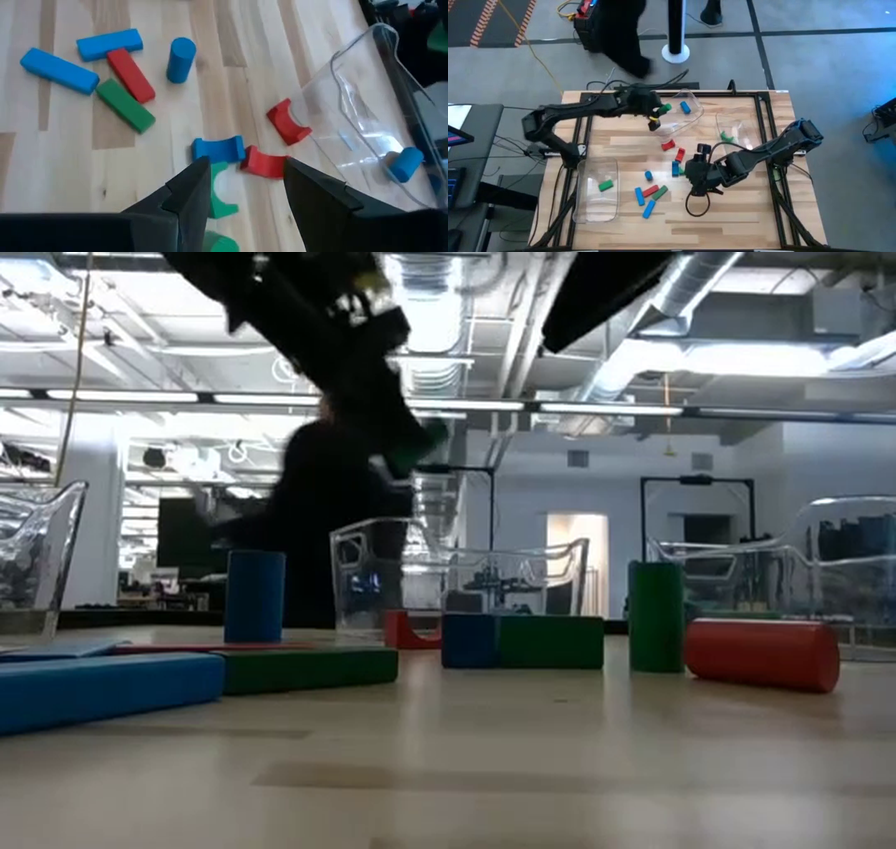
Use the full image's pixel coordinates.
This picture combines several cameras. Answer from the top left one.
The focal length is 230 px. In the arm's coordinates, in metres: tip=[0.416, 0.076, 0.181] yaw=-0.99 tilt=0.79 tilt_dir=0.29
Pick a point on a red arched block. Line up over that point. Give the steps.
Red arched block: pixel (265, 162)
Where the gripper would land: (195, 197)
Offset right in the picture ≈ 0.090 m
Offset up in the picture ≈ 0.048 m
Picture right, in the arm's axes = (cos(yaw), sin(yaw)) = (cos(-0.99), sin(-0.99)) = (0.549, -0.836)
Picture up, in the arm's axes = (-sin(yaw), cos(yaw)) = (0.836, 0.549)
Move = offset right × picture right + offset up × picture up = 0.090 × (0.549, -0.836) + 0.048 × (0.836, 0.549) = (0.090, -0.049) m
Goal = tip + move = (0.416, 0.076) + (0.090, -0.049) = (0.506, 0.027) m
Length of the move = √(0.090² + (-0.049)²) = 0.102 m
Lined up already (within 0.02 m)? 0.102 ≥ 0.02, so no
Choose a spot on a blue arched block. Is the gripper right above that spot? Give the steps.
Blue arched block: pixel (218, 148)
Where the gripper would land: (195, 197)
Offset right in the picture ≈ 0.024 m
Offset up in the picture ≈ 0.061 m
Picture right, in the arm's axes = (cos(yaw), sin(yaw)) = (cos(-0.99), sin(-0.99)) = (0.549, -0.836)
Picture up, in the arm's axes = (-sin(yaw), cos(yaw)) = (0.836, 0.549)
Move = offset right × picture right + offset up × picture up = 0.024 × (0.549, -0.836) + 0.061 × (0.836, 0.549) = (0.064, 0.013) m
Goal = tip + move = (0.416, 0.076) + (0.064, 0.013) = (0.480, 0.089) m
Length of the move = √(0.064² + 0.013²) = 0.065 m
Lined up (within 0.02 m)? 0.065 ≥ 0.02, so no
